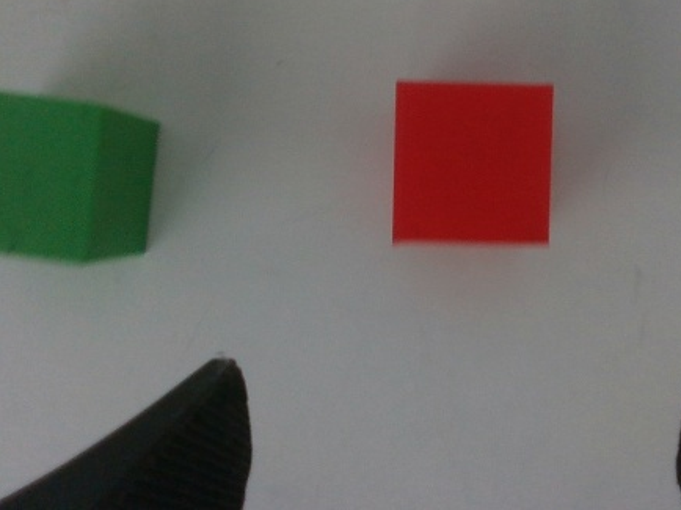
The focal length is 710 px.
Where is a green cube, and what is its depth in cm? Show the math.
Pixel: (38, 174)
Endpoints: (34, 256), (54, 97)
Apparent size = √((54 − 34)² + (256 − 97)²) = 160 px
Physical size ≈ 5.0 cm
Depth = focal length × physical size / apparent size = 710 × 5.0 / 160 = 22.2 cm
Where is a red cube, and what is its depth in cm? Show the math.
Pixel: (473, 162)
Endpoints: (471, 242), (474, 84)
Apparent size = √((474 − 471)² + (242 − 84)²) = 158 px
Physical size ≈ 4.9 cm
Depth = focal length × physical size / apparent size = 710 × 4.9 / 158 = 22.0 cm
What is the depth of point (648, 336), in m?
0.27
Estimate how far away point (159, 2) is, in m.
0.27
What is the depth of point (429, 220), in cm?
21.9
